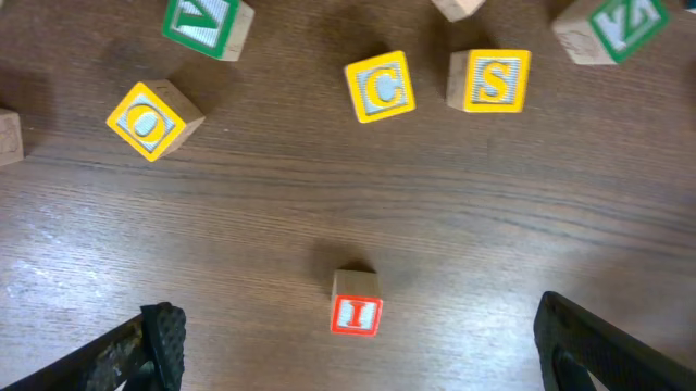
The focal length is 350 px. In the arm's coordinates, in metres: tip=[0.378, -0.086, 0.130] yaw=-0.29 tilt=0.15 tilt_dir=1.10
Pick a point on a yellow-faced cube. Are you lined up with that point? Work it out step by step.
Yellow-faced cube: at (156, 118)
Where the gripper would land: (341, 181)
Error right in the picture: about -0.095 m
Error up in the picture: about 0.044 m
Picture right, in the arm's axes = (cos(yaw), sin(yaw)) = (cos(-0.29), sin(-0.29)) = (0.958, -0.286)
Picture up, in the arm's axes = (-sin(yaw), cos(yaw)) = (0.286, 0.958)
Move = error right * picture right + error up * picture up = -0.095 * (0.958, -0.286) + 0.044 * (0.286, 0.958) = (-0.078, 0.069) m
New position = tip + move = (0.378, -0.086) + (-0.078, 0.069) = (0.300, -0.017) m
Distance to move = sqrt((-0.078)^2 + 0.069^2) = 0.104 m
Lined up (within 0.02 m)? 0.104 >= 0.02, so no
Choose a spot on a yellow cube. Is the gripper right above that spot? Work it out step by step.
Yellow cube: at (489, 72)
Where the gripper would land: (341, 181)
Error right in the picture: about 0.077 m
Error up in the picture: about 0.068 m
Picture right, in the arm's axes = (cos(yaw), sin(yaw)) = (cos(-0.29), sin(-0.29)) = (0.958, -0.286)
Picture up, in the arm's axes = (-sin(yaw), cos(yaw)) = (0.286, 0.958)
Move = error right * picture right + error up * picture up = 0.077 * (0.958, -0.286) + 0.068 * (0.286, 0.958) = (0.093, 0.043) m
New position = tip + move = (0.378, -0.086) + (0.093, 0.043) = (0.471, -0.043) m
Distance to move = sqrt(0.093^2 + 0.043^2) = 0.102 m
Lined up (within 0.02 m)? 0.102 >= 0.02, so no
